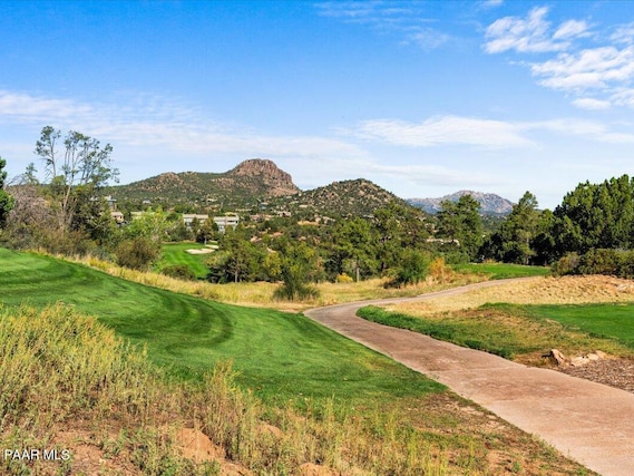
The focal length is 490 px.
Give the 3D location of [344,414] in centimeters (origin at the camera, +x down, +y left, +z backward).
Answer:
(291, -46, -804)

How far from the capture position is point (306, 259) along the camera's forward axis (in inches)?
2886

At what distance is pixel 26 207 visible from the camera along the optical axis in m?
34.3

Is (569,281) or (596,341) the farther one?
(569,281)

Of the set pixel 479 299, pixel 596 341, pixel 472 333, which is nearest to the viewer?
pixel 596 341

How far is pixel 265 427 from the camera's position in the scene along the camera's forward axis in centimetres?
637

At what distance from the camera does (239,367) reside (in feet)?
35.2

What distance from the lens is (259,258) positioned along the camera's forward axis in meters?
76.0

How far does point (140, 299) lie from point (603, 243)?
56.5 m

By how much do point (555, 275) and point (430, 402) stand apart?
36074 mm

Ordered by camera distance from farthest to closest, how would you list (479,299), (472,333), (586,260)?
(586,260), (479,299), (472,333)

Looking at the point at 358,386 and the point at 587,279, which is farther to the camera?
the point at 587,279

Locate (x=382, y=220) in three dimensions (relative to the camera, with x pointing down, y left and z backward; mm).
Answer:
(-2556, -9481, -70159)

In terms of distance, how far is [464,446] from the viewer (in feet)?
24.0

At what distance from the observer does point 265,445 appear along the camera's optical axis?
557 cm

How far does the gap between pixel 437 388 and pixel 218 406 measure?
669 centimetres

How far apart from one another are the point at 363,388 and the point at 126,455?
21.6 ft

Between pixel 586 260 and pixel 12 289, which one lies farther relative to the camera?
pixel 586 260

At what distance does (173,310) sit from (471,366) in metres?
9.53

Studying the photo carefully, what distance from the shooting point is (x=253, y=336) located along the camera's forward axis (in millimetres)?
15414

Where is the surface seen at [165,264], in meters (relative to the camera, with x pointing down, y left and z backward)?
(3.62, 20.44, -65.49)

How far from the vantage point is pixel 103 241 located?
1789 inches

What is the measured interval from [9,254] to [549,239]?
61256 millimetres
